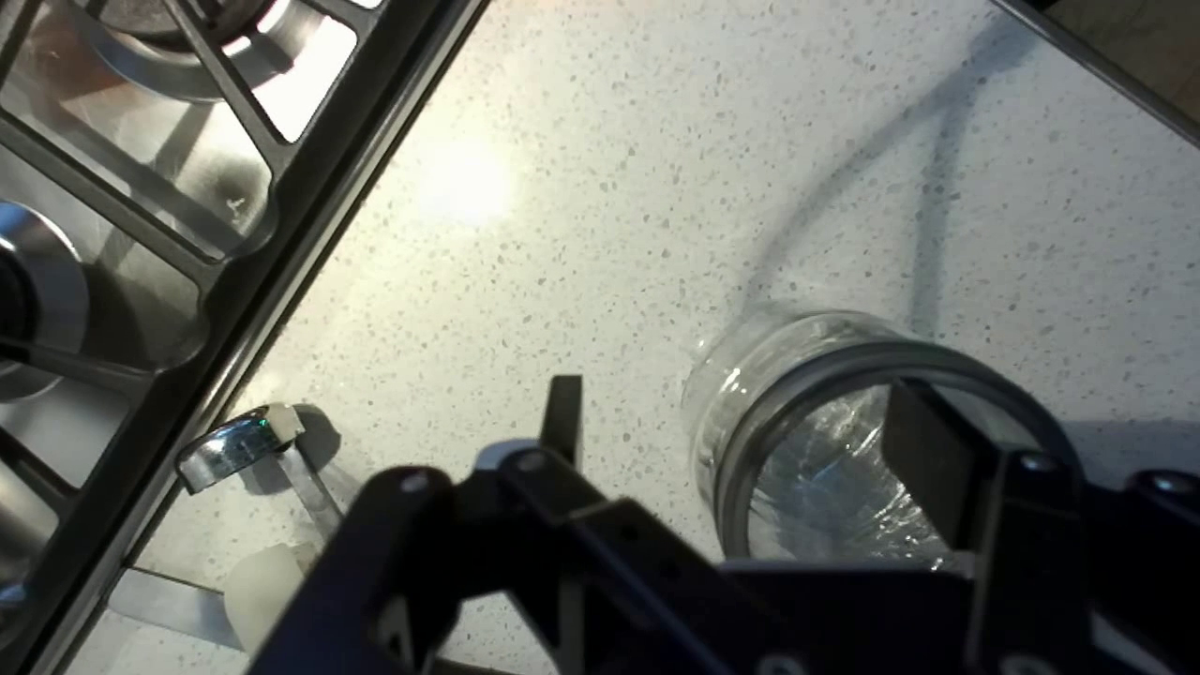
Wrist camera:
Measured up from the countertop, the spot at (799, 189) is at 0mm.
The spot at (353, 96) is 32mm above the countertop.
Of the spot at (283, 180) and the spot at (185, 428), the spot at (185, 428) is lower.
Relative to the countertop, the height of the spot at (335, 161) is 24mm.
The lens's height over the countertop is 337mm.
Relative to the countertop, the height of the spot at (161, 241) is 44mm.
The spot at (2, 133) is 41mm above the countertop.
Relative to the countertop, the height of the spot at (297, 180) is 36mm.
